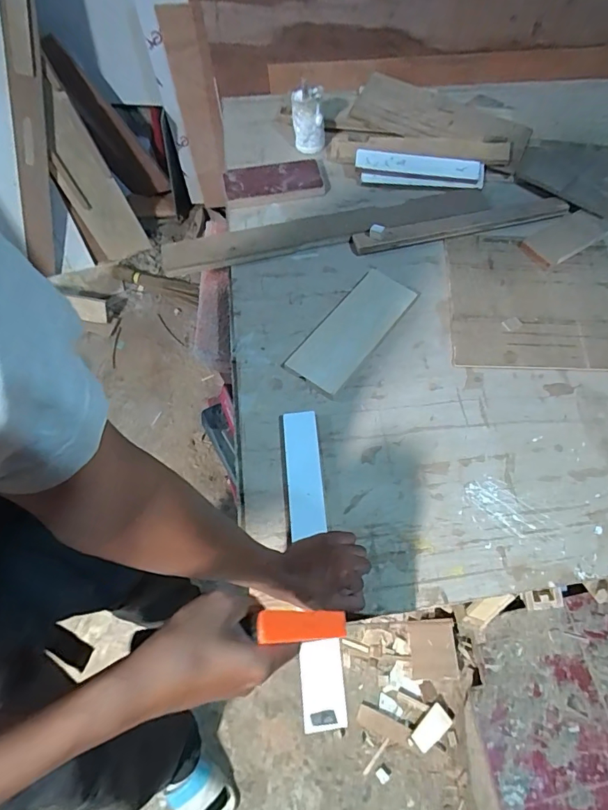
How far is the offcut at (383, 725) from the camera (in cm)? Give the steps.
Opposite edges: (357, 714), (409, 740)
True size ~ 14.1 cm
Size in the image = sqrt((409 - 357)**2 + (740 - 714)**2) = 58 px
Focal length ~ 450 px
Depth = focal length * true size / size in the image = 450 * 14.1 / 58 = 109.4 cm
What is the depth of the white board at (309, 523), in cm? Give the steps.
Opposite edges: (297, 413), (327, 730)
True size ~ 41.5 cm
Size in the image = sqrt((327 - 297)**2 + (730 - 413)**2) = 318 px
Depth = focal length * true size / size in the image = 450 * 41.5 / 318 = 58.7 cm
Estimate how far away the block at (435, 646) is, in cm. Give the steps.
Opposite edges: (432, 618), (432, 682)
True size ~ 16.0 cm
Size in the image = 682 - 618 = 64 px
Depth = focal length * true size / size in the image = 450 * 16.0 / 64 = 112.5 cm
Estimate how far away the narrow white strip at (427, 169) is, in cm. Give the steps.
Opposite edges: (354, 165), (484, 178)
True size ~ 26.2 cm
Size in the image = sqrt((484 - 354)**2 + (178 - 165)**2) = 131 px
Depth = focal length * true size / size in the image = 450 * 26.2 / 131 = 90.0 cm
